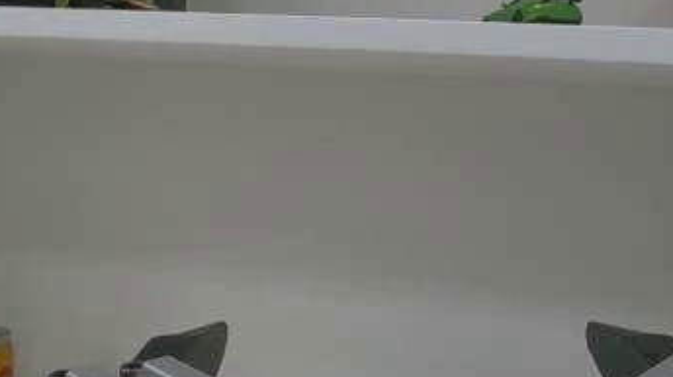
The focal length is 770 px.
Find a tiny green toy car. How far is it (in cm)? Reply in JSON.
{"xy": [533, 6], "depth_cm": 43.9}
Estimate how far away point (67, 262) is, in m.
0.738
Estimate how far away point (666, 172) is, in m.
0.614
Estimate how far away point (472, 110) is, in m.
0.645
